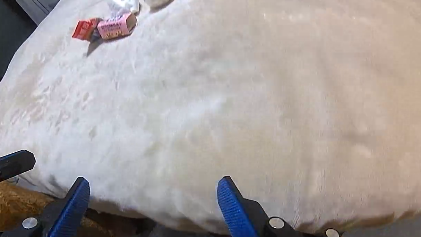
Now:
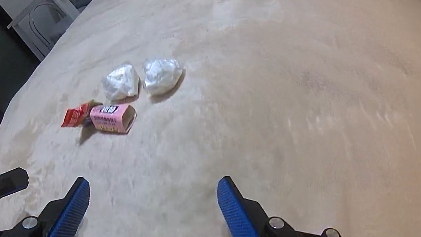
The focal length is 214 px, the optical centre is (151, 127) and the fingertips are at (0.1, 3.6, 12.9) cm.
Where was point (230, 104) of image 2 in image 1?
[215, 3]
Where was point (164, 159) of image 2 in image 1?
[162, 40]
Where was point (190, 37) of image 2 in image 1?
out of view
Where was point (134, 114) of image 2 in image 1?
[136, 22]
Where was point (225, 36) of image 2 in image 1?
out of view
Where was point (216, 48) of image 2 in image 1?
out of view
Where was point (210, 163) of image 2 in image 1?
[200, 36]
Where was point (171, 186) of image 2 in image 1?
[168, 58]
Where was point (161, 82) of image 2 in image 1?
out of view
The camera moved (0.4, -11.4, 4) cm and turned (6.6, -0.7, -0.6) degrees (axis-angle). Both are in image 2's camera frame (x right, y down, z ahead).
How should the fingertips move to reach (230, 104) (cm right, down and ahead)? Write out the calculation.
Match in image 1: (215, 3)
Lens distortion: too large to triangulate
Depth ≈ 22.0 cm
Right of the camera ≈ 8.6 cm
Down from the camera ≈ -2.4 cm
From the fingertips = (right, down, depth) − fingertips = (8.6, -2.4, 22.0) − (0.1, 3.6, 12.9) = (8.5, -6.0, 9.1) cm
Is that point where the fingertips would close? no
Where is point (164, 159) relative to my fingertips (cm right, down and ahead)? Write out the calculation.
Match in image 1: (162, 40)
Lens distortion: too large to triangulate
Depth ≈ 22.7 cm
Right of the camera = (x − centre x) × depth ÷ focal length = (164 − 151) × 22.7 ÷ 214 = 1.4 cm
Down from the camera = (y − centre y) × depth ÷ focal length = (159 − 127) × 22.7 ÷ 214 = 3.4 cm
From the fingertips = (right, down, depth) − fingertips = (1.4, 3.4, 22.7) − (0.1, 3.6, 12.9) = (1.3, -0.2, 9.8) cm
Is that point where the fingertips would close? no
